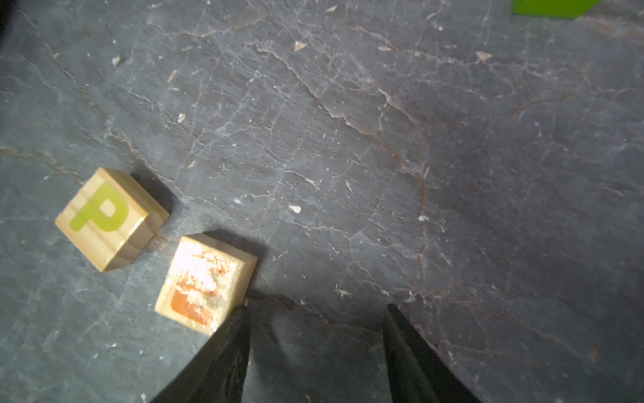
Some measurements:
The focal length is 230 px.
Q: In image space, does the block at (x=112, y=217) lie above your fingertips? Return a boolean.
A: True.
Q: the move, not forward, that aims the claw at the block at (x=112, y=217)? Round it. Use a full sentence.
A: Lining up the fingers on the block at (x=112, y=217) means moving them 9cm to the left and 4cm up.
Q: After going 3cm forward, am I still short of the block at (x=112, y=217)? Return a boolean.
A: false
